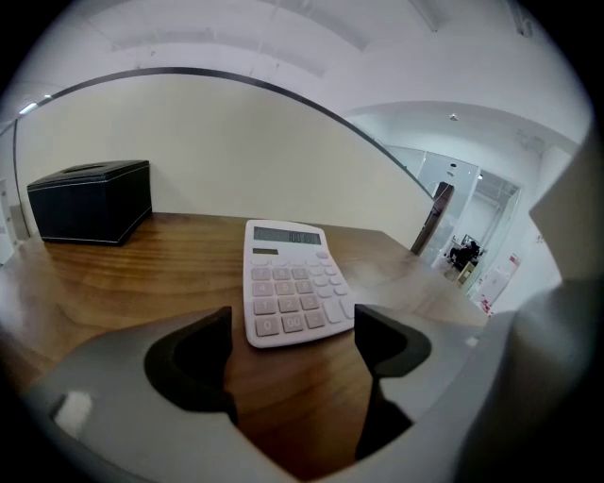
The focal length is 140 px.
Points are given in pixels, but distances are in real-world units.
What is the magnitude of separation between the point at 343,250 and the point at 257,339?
234 mm

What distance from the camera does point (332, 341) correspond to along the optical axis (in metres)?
0.114

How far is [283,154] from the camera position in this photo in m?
0.251

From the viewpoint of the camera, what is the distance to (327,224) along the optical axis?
1.301ft

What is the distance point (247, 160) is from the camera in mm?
232

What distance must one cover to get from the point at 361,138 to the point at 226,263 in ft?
1.308

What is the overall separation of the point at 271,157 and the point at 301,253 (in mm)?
196

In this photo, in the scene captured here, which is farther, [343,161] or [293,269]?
[343,161]

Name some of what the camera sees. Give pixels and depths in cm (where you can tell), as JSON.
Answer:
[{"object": "black box", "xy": [92, 200]}, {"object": "white calculator", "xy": [291, 280], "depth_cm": 14.0}]

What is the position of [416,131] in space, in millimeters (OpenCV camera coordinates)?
(2367, -2221, 2001)

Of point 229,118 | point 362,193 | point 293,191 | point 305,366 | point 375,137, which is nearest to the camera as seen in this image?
point 305,366

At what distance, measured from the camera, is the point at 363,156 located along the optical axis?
32.7cm

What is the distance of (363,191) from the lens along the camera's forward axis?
39.0 cm

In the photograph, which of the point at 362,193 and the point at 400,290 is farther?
the point at 362,193

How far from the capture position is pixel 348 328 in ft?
0.391

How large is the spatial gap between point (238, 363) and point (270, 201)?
0.275m

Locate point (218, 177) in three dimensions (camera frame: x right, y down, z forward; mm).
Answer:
(-148, -113, 225)

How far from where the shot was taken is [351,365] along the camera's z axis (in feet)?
0.315
